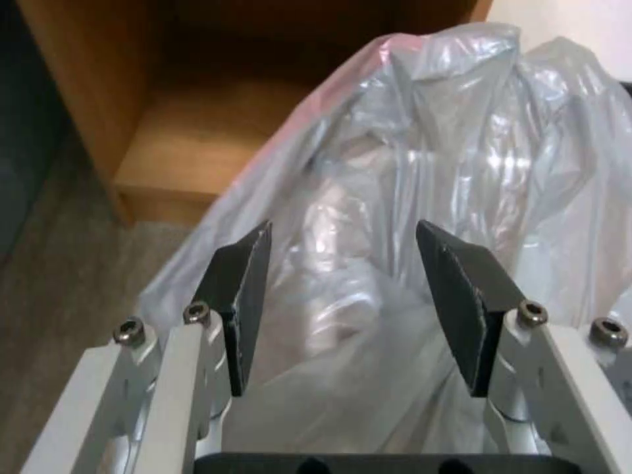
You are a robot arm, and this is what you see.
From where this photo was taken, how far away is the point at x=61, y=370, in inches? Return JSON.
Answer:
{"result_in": 14.0}
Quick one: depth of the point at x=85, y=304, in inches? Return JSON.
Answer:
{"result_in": 15.3}
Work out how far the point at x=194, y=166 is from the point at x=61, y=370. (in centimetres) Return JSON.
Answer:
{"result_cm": 22.8}
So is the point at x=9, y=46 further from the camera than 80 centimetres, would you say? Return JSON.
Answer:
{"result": false}
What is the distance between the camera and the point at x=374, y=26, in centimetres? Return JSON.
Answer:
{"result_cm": 53.9}
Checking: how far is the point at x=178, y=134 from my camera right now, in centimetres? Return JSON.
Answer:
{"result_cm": 43.0}
